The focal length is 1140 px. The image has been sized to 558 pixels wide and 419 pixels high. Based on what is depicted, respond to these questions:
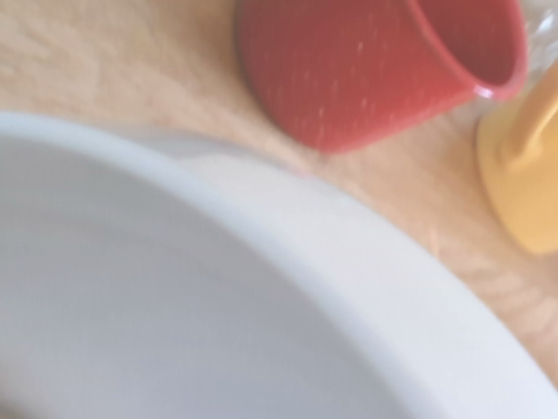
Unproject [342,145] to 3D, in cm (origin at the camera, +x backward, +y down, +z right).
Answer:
(-43.3, -2.4, 2.4)

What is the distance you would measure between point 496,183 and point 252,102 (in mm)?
161

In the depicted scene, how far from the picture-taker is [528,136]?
0.51 meters

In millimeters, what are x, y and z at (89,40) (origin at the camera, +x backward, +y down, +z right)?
(-360, -54, -60)

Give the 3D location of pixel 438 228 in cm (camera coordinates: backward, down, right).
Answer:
(-49.2, 0.8, 6.9)

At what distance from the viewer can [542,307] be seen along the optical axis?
542mm

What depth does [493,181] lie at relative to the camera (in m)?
0.53

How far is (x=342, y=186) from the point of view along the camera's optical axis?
1.459 ft

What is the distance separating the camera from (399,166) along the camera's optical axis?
0.48 m

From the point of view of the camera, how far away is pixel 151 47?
384 mm

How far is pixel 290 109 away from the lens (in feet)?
1.37

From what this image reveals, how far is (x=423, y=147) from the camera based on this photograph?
0.50 m

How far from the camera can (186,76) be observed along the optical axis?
1.293ft

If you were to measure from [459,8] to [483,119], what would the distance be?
0.13m
